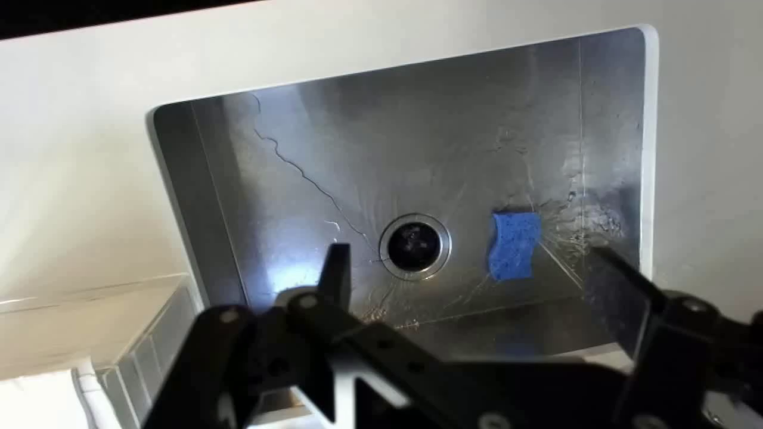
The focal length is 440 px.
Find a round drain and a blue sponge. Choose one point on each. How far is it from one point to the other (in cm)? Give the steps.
Round drain: at (414, 246), depth ≈ 71.4 cm
Blue sponge: at (517, 225), depth ≈ 69.4 cm
Difference in the image plane ≈ 16.6 cm
Depth difference = 71.4 - 69.4 = 2.0 cm
Straight-line distance = sqrt(difference in the image plane^2 + depth difference^2) = sqrt(16.6^2 + 2.0^2) = 16.7 cm
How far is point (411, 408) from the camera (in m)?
0.076
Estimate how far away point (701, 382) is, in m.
0.082
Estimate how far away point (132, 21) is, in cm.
42.5
